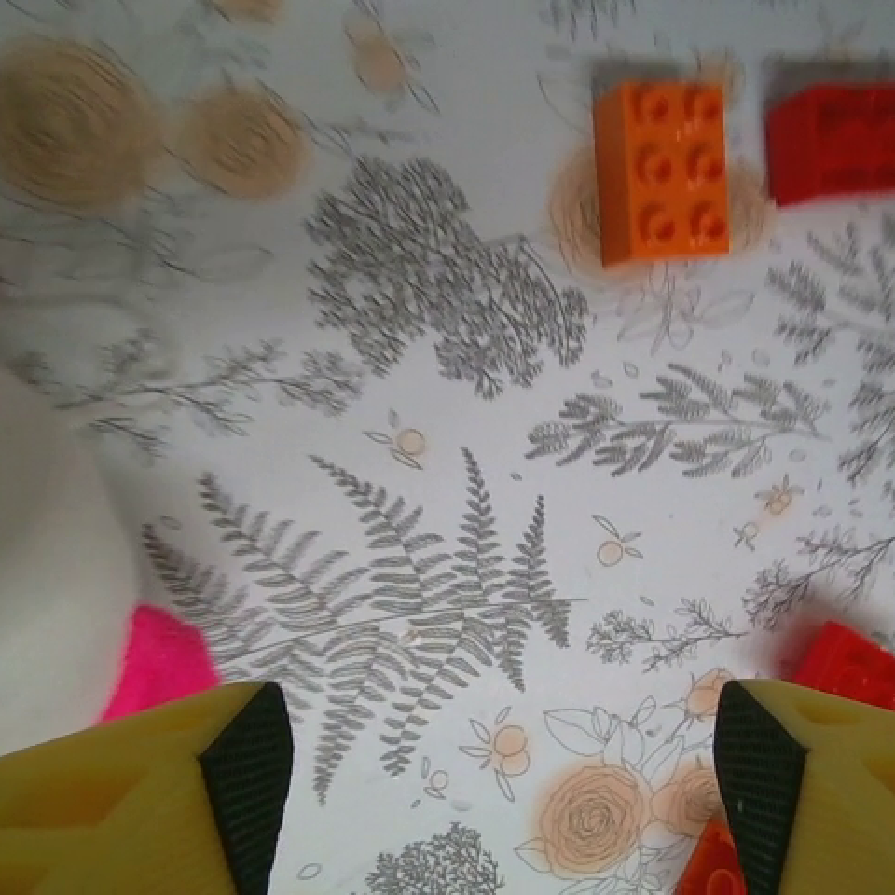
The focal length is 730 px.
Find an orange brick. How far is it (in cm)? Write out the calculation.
Pixel: (659, 131)
Endpoints: (656, 85), (666, 258)
Span in the image = √((666 - 656)² + (258 - 85)²) = 173 px
Physical span ≈ 4.6 cm
Depth = focal length × physical span / span in the image = 730 × 4.6 / 173 = 19.4 cm
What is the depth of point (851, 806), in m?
0.060
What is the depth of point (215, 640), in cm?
19.9
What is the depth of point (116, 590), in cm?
14.2
